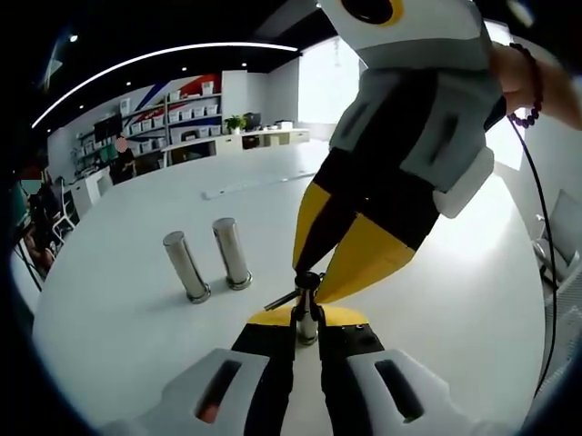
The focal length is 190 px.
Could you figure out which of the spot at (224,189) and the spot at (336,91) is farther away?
The spot at (336,91)
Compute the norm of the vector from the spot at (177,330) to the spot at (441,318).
Approx. 9.1 inches
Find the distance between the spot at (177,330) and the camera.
Approx. 4.6 inches
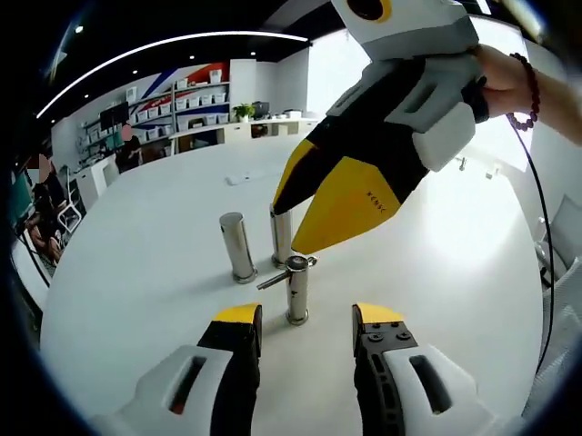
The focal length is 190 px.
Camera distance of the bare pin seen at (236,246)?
Approx. 6.0 inches
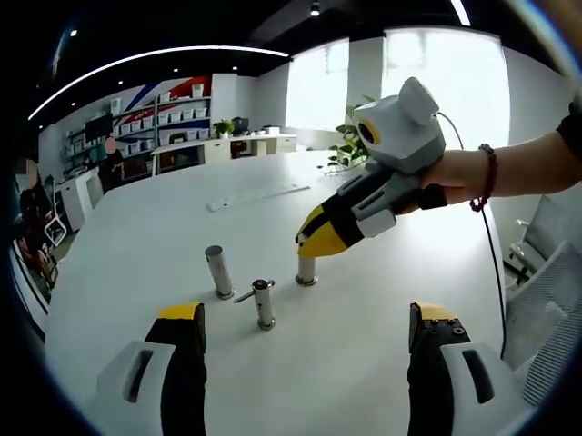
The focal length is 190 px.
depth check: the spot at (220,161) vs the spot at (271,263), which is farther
The spot at (220,161)
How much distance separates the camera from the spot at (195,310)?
Approx. 3.4 inches
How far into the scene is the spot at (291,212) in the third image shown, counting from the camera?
Approx. 16.7 inches
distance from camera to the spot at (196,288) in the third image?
Approx. 8.3 inches
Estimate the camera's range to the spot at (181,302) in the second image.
Approx. 5.6 inches
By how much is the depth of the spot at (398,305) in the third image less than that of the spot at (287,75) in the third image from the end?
144.9 inches
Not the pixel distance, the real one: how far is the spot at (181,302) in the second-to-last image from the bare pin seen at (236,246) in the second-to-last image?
Approx. 3.2 inches
